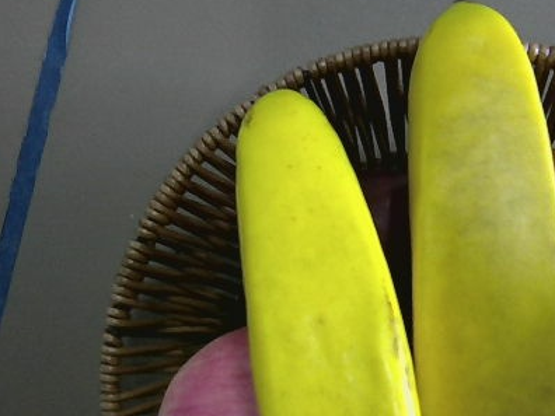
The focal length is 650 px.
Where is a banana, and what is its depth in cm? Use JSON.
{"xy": [295, 306], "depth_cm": 15.3}
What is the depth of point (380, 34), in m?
0.266
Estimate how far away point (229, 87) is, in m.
0.271
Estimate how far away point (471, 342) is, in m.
0.157
